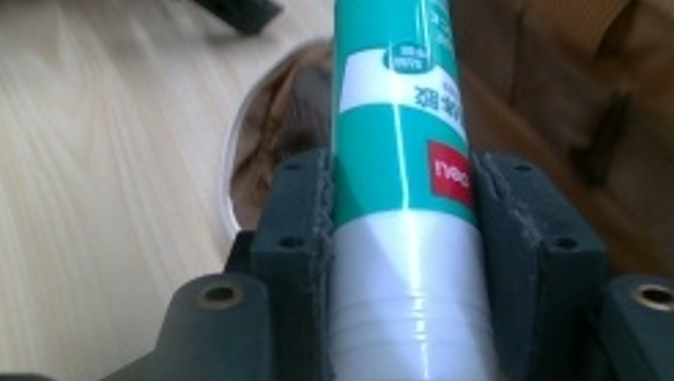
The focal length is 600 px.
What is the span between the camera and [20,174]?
253 mm

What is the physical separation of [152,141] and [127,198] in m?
0.030

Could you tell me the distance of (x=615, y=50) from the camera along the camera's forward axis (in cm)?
15.6

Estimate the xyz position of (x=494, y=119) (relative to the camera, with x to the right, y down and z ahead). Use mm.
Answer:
(62, -28, 232)

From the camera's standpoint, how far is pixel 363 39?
128mm

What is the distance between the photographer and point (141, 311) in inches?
8.45

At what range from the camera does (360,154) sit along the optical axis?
0.103 m

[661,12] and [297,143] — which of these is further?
[297,143]

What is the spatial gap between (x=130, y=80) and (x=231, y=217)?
101 millimetres

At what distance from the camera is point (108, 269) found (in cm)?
22.5

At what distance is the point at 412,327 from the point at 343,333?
0.010 meters

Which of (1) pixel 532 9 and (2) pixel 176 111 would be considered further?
(2) pixel 176 111

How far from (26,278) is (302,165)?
168 millimetres

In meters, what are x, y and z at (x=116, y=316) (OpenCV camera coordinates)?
(-0.078, 0.045, 0.214)

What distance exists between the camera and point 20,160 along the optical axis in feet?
0.844

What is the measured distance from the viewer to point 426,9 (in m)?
0.134

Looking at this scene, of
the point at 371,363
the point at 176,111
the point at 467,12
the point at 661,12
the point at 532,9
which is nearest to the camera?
the point at 371,363

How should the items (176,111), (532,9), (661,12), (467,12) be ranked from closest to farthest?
(661,12) < (532,9) < (467,12) < (176,111)

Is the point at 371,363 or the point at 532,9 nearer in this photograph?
the point at 371,363

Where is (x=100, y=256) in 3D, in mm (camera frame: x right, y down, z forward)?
(-90, 25, 228)

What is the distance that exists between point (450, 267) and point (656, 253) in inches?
5.14

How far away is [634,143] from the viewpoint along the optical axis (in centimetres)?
17.0

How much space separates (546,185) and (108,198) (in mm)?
197
